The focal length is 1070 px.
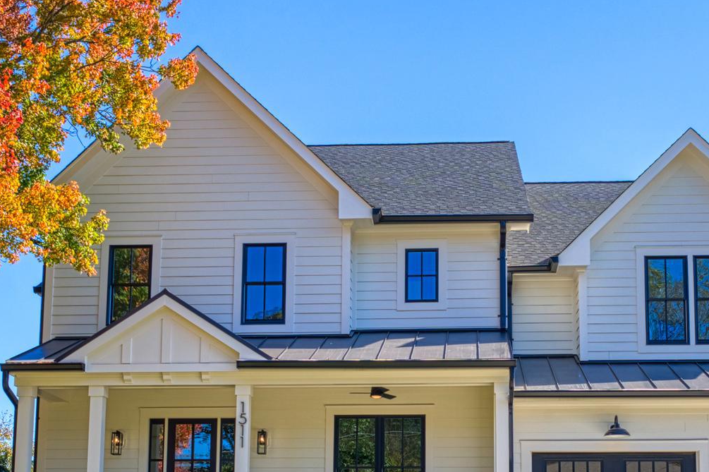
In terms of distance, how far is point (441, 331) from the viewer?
57.1 ft

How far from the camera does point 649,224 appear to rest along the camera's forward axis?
17680 millimetres

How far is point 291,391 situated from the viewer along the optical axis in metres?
17.3

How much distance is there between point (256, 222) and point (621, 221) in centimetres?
606

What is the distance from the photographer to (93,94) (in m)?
16.2

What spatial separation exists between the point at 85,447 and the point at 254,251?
4.12 m

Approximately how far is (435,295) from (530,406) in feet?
8.64

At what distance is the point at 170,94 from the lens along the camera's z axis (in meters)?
18.3

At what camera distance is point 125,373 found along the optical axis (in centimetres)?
1598

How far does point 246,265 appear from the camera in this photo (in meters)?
17.9

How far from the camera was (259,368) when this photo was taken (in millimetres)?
15784

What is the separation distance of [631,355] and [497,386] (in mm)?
3088

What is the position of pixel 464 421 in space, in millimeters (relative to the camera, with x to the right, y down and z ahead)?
(1747, 2955, 16864)

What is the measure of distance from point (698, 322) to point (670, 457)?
8.37 ft

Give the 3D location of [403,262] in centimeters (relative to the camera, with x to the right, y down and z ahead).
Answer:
(82, 44, 1789)

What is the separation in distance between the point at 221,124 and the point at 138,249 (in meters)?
2.47

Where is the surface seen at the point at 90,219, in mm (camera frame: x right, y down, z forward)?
(-4193, -237, 17817)

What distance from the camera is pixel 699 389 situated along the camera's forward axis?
1557cm
